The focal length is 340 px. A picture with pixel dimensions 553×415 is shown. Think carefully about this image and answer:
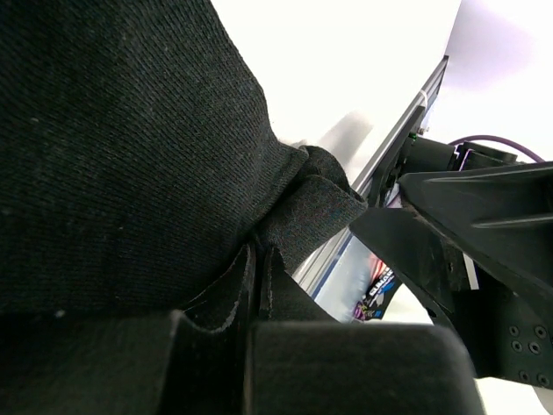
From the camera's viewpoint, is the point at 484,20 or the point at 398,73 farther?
the point at 484,20

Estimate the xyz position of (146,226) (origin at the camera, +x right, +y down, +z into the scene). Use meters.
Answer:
(-0.036, 0.005, 0.095)

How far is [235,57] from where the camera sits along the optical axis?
9.7 centimetres

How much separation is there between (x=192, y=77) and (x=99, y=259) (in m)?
0.052

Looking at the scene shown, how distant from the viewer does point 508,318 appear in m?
0.188

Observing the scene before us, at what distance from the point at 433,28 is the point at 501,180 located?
32.6 centimetres

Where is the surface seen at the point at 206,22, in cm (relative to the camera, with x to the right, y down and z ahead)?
(-1.7, -4.6, 8.5)

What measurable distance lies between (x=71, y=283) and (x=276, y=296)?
50mm

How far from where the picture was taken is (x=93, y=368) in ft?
0.099

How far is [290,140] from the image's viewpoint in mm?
166

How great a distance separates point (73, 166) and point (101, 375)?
54 millimetres

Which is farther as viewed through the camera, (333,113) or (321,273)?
(321,273)

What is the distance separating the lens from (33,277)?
0.239ft

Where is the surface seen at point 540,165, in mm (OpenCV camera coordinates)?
(117, -19, 151)

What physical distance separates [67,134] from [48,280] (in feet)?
0.109

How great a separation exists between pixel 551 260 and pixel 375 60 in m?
0.166

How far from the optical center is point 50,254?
0.243 ft

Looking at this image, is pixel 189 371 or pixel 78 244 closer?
pixel 189 371

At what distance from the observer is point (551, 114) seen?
58.7 cm

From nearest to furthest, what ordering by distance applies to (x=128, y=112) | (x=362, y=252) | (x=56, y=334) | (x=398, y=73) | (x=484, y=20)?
1. (x=56, y=334)
2. (x=128, y=112)
3. (x=398, y=73)
4. (x=362, y=252)
5. (x=484, y=20)

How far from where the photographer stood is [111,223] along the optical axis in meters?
0.085

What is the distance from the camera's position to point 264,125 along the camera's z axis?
12.0 cm

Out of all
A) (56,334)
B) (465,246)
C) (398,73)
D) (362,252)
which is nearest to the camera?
(56,334)
